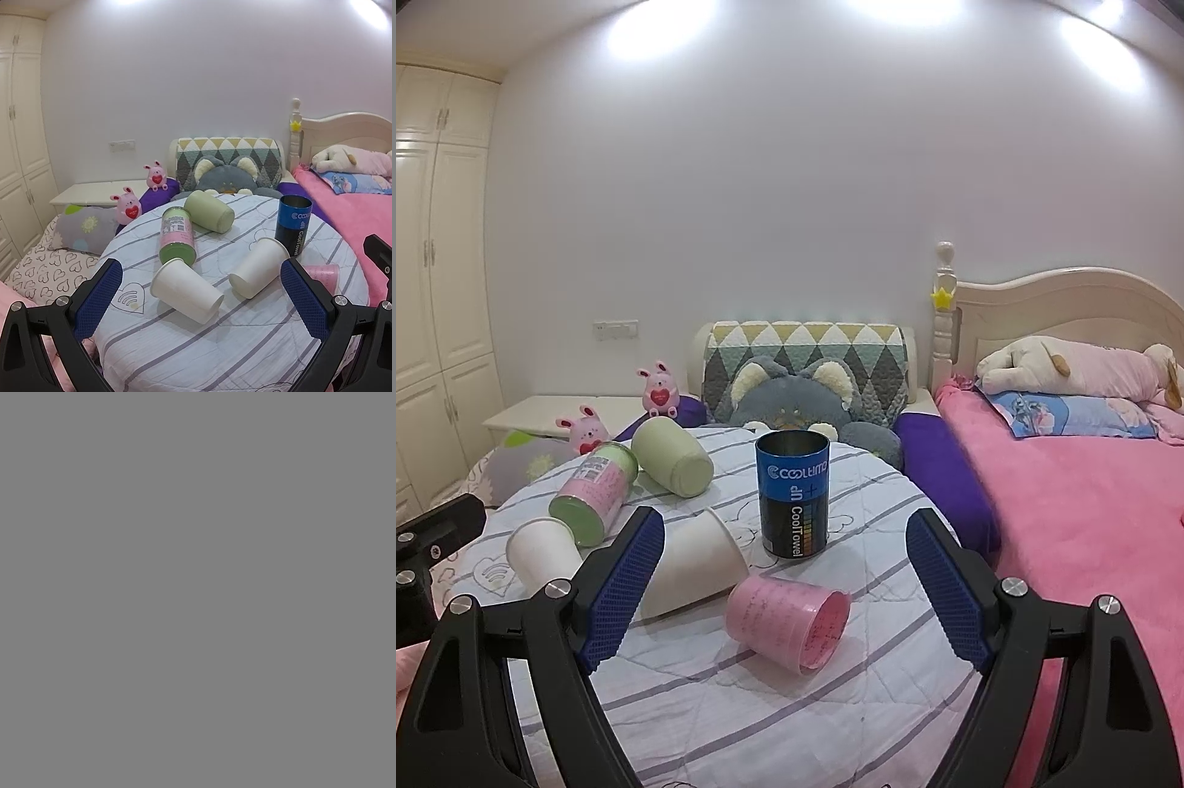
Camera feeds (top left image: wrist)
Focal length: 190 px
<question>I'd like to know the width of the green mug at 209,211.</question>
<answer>Roughly 0.075 metres.</answer>
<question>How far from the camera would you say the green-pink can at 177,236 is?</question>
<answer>Roughly 0.329 metres.</answer>
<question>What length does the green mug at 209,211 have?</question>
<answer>Roughly 0.122 metres.</answer>
